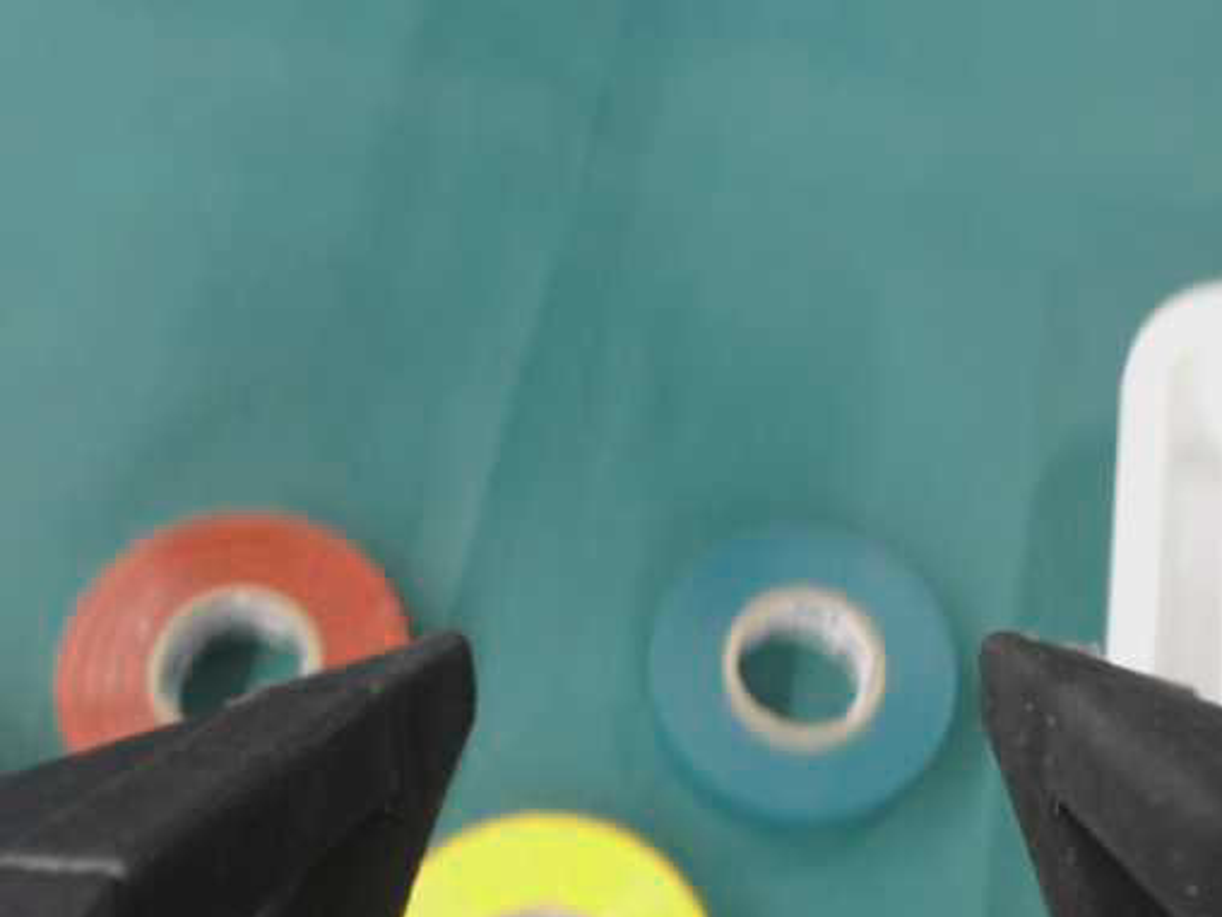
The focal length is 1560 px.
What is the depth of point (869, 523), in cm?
38.2
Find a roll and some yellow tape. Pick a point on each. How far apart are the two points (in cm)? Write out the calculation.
Roll: at (826, 590), depth ≈ 35.7 cm
Yellow tape: at (532, 867), depth ≈ 32.5 cm
Gap across the image ≈ 8.5 cm
Depth gap = 35.7 - 32.5 = 3.2 cm
Distance = √(gap across the image² + depth gap²) = √(8.5² + 3.2²) = 9.1 cm
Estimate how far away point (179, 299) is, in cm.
38.1
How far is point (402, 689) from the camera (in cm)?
13.1
